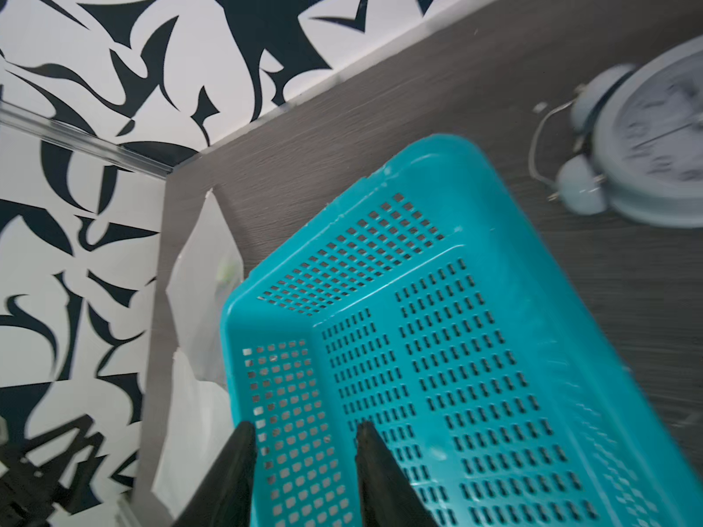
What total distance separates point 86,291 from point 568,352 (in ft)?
2.58

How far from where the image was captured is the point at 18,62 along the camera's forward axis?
0.36m

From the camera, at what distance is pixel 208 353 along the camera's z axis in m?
0.50

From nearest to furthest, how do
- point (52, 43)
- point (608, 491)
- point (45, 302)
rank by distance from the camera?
1. point (608, 491)
2. point (52, 43)
3. point (45, 302)

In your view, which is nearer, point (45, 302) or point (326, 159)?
point (326, 159)

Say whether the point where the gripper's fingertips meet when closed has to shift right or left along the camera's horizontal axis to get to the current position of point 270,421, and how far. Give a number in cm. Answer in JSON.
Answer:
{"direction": "left", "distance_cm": 6.4}

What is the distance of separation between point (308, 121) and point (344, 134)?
3.06 inches

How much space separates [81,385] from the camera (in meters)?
0.55

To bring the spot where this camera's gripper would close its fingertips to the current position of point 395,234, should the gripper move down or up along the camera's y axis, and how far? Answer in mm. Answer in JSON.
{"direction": "up", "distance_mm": 73}

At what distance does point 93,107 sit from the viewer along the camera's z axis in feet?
1.52

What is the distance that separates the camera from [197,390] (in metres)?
0.51

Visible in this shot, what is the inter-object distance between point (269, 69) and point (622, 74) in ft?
1.20

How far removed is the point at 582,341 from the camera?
149 millimetres

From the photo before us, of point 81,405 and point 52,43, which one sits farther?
point 81,405

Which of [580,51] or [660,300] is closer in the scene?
[660,300]

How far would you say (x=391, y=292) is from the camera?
0.29 meters

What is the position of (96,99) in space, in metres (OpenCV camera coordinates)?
(-0.432, -0.260, 0.444)

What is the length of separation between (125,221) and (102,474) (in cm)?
52.7

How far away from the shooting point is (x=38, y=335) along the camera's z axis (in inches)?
19.55

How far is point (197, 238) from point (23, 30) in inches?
13.81

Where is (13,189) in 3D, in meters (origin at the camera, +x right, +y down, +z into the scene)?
(-0.642, -0.132, 0.475)

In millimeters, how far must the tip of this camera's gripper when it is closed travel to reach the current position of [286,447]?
208

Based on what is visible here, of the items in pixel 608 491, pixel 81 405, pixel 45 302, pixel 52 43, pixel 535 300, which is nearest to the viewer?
pixel 535 300

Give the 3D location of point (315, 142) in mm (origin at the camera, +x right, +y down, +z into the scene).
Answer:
(-52, -153, 398)

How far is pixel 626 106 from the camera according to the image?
0.18 m

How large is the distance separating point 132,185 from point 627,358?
846 mm

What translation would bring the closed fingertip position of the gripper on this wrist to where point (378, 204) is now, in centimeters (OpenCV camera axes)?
(3.0, -8.9, 11.6)
